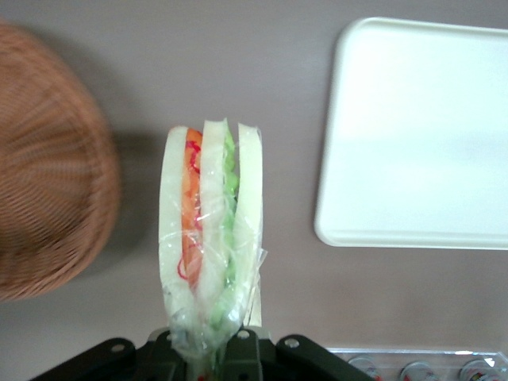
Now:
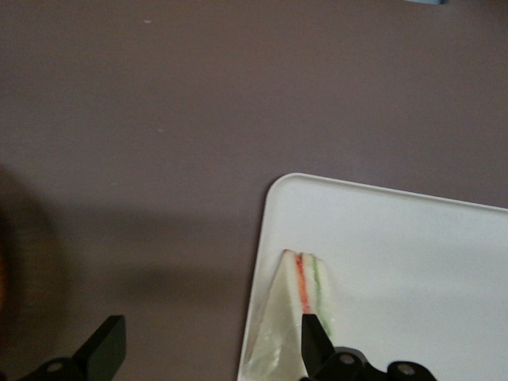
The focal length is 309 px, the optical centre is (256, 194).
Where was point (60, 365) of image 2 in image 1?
on the gripper
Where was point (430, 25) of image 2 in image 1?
out of view
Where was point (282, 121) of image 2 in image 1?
out of view
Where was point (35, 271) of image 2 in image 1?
[132, 146]
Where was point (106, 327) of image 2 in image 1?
on the gripper
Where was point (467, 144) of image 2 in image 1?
out of view
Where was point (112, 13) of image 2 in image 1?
out of view
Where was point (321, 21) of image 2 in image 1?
out of view
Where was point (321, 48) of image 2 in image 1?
out of view
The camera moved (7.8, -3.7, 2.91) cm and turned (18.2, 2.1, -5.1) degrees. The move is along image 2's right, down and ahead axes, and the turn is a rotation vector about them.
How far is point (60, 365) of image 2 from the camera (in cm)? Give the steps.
Same point in image 1: it moves with the camera, so can't triangulate
Depth: about 10.1 cm
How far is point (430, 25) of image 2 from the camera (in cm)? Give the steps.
Same point in image 1: out of view, so can't triangulate
Depth: about 38.4 cm
